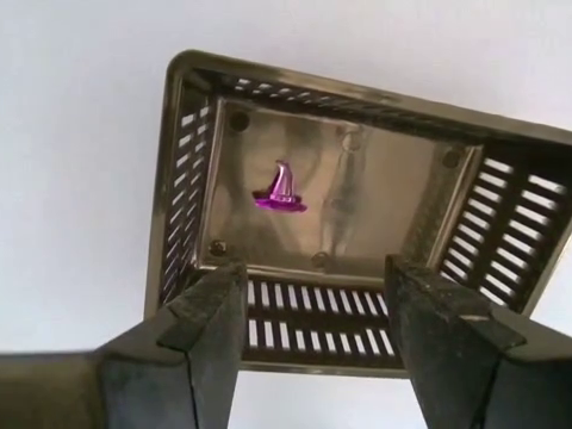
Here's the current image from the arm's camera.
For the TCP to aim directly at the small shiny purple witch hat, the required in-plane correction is 0.011 m to the left and 0.002 m up.
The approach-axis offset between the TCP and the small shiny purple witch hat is 0.071 m.
